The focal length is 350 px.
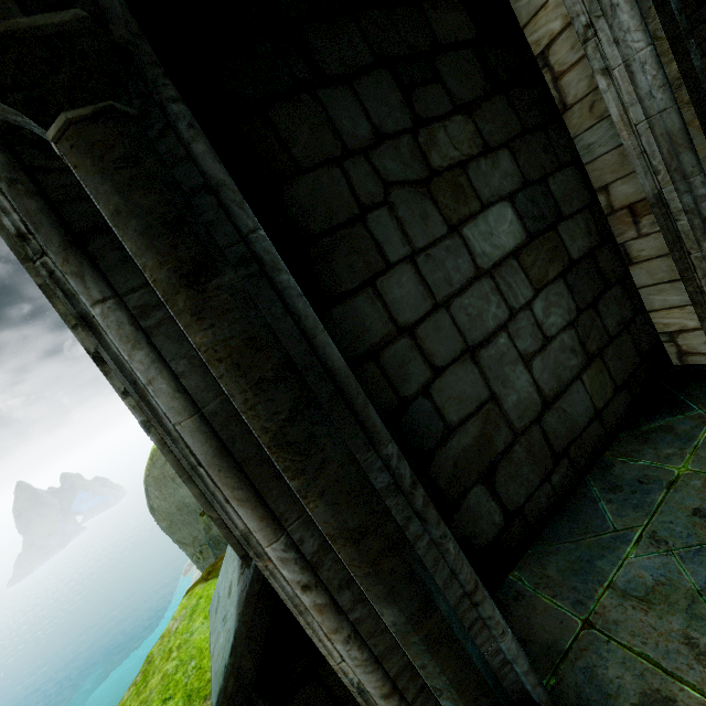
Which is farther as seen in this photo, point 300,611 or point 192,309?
point 300,611

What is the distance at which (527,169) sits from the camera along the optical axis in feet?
8.82

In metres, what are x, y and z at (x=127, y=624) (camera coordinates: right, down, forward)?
(-50.73, 61.14, 79.38)

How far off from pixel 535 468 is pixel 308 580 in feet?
6.36

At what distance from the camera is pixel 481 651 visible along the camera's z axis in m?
1.49

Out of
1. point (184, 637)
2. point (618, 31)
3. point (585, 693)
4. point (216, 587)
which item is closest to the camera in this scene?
point (585, 693)

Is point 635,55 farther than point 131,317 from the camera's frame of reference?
Yes

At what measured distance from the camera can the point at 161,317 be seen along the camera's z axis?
1.11 meters

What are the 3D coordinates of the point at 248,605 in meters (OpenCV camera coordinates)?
(-0.47, 1.14, 1.59)

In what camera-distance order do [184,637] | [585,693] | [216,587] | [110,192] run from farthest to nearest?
[184,637]
[216,587]
[585,693]
[110,192]

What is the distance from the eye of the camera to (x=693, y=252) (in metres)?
2.69

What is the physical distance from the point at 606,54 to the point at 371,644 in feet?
12.4

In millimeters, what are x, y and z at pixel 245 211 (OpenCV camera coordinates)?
(-368, -485, 1207)

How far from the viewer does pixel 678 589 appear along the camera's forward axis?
5.83 feet

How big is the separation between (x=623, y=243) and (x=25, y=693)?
12468cm

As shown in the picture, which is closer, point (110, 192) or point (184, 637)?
point (110, 192)

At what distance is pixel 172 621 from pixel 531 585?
10.5ft

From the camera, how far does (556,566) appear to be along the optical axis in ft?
7.25

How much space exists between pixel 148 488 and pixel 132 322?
5.12 metres

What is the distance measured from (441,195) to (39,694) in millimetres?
120370

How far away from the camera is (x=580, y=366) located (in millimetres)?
2754

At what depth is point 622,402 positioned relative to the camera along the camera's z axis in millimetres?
2930

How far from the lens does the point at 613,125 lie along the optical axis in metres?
2.67
